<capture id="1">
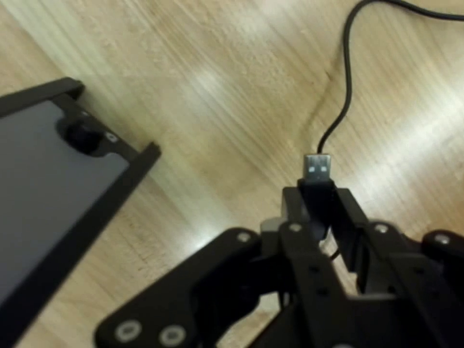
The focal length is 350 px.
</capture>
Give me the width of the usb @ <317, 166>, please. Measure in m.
0.012 m
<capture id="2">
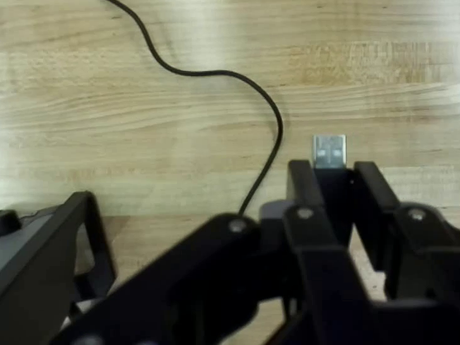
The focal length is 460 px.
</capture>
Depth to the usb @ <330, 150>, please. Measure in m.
0.171 m
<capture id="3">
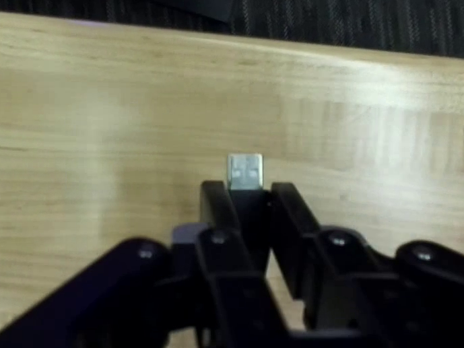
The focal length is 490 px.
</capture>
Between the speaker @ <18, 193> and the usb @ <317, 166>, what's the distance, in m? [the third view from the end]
0.117 m
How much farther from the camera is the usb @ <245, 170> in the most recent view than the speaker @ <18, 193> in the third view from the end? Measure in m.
0.055 m
